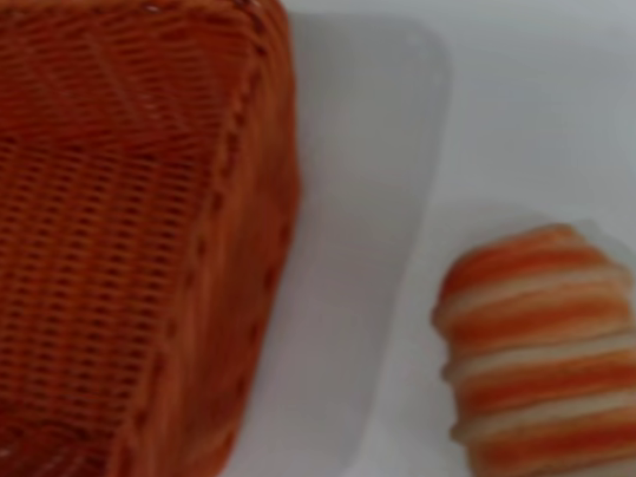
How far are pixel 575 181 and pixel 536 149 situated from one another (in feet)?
0.065

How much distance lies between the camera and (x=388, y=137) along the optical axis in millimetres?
304

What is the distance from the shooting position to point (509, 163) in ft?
0.925

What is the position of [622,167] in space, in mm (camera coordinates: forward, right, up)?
(266, 114, 27)

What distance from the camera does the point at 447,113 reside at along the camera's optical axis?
0.974ft

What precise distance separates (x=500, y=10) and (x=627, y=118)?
2.93 inches

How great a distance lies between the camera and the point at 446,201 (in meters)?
0.287

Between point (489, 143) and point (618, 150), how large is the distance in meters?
0.048

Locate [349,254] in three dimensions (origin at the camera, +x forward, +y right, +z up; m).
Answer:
(0.297, 0.013, -0.007)

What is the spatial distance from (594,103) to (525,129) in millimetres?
27

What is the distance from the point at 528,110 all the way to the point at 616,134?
35mm

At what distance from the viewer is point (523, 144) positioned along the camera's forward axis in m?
0.282

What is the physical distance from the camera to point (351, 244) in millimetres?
297

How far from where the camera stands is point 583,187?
10.59 inches

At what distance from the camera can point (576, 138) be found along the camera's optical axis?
275 mm

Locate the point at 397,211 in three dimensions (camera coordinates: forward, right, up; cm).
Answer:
(29.4, 3.3, 1.1)

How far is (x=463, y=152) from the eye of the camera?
11.41 inches

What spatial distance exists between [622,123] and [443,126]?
0.069m
